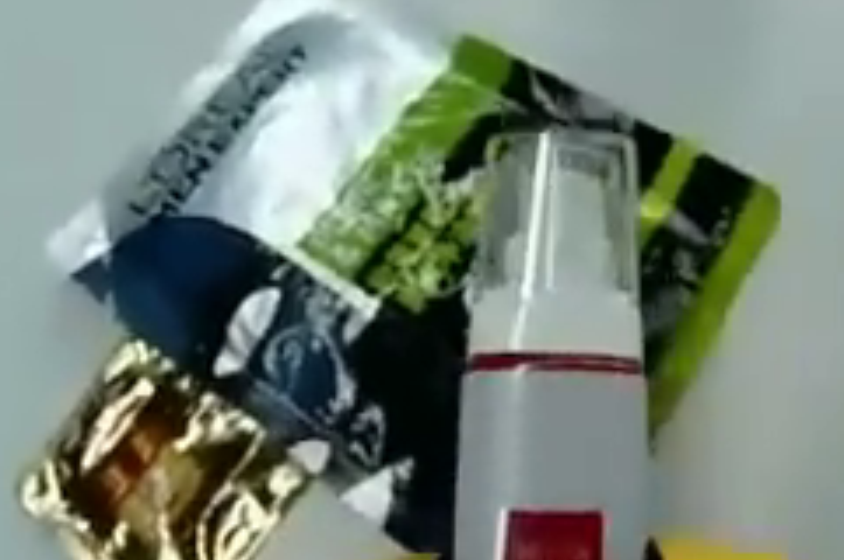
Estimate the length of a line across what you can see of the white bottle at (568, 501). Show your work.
Actual size ~ 2.9 cm
Opposite edges: (457, 500), (649, 503)
Apparent size = sqrt((649 - 457)**2 + (503 - 500)**2) = 192 px
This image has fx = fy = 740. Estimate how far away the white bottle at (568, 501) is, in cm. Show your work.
Distance from the camera = focal length * actual size / apparent size = 740 * 2.9 / 192 = 11.2 cm
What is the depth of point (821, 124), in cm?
18.8
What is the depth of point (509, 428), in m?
0.11
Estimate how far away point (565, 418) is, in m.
0.11
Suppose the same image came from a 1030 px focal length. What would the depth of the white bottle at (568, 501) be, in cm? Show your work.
Distance from the camera = focal length * actual size / apparent size = 1030 * 2.9 / 192 = 15.6 cm
